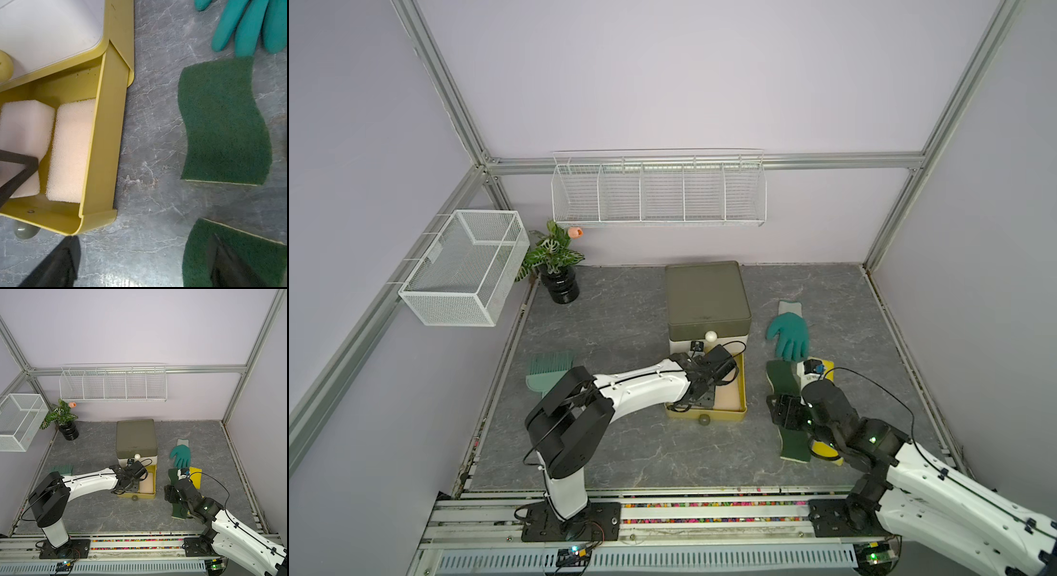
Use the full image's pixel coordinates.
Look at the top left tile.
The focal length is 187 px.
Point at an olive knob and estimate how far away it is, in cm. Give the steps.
Location: (25, 230)
Edges: (13, 228), (35, 234)
Apparent size = √((35 − 13)² + (234 − 228)²) = 23 px
Actual size ≈ 2.5 cm
Distance from the camera = focal length × actual size / apparent size = 187 × 2.5 / 23 = 20.3 cm
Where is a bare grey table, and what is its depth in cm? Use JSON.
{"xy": [147, 182], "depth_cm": 20.6}
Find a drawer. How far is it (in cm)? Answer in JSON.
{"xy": [104, 141], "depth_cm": 19.3}
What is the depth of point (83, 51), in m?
0.180
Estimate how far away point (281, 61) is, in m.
0.184
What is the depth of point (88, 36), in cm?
16.7
